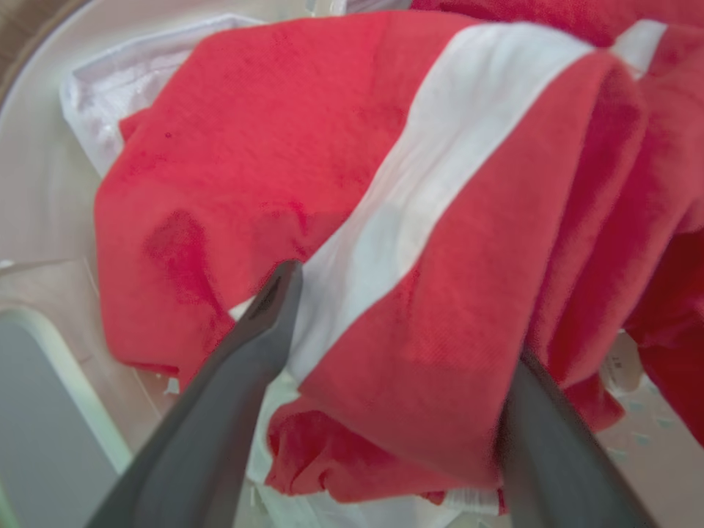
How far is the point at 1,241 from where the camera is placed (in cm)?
9.1

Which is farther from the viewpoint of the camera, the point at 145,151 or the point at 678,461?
the point at 678,461

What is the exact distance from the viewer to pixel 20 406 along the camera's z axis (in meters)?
0.085

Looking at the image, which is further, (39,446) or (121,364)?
(121,364)

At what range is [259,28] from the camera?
0.109 metres

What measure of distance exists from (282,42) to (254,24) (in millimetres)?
18

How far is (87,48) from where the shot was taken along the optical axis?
3.69 inches

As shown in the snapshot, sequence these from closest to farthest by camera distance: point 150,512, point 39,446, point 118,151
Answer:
point 150,512
point 39,446
point 118,151

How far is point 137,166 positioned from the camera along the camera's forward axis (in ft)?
0.340

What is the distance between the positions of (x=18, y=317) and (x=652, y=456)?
217 millimetres

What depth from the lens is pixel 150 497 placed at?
0.052 m

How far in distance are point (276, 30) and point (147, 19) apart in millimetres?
37

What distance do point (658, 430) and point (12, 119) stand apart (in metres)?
0.244

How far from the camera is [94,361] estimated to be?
109mm

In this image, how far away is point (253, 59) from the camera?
11.0 centimetres

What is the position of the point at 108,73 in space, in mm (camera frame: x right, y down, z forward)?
(-70, -55, 100)

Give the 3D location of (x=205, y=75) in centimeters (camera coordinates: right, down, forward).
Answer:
(-4.5, -5.8, 10.7)

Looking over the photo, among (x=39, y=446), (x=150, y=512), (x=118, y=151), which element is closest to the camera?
(x=150, y=512)

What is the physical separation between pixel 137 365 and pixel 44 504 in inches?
1.62

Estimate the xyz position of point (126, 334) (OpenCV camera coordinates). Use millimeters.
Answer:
(-68, 21, 109)

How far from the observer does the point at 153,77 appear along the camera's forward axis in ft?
0.355

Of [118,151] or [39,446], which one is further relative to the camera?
[118,151]

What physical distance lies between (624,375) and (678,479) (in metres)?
0.049
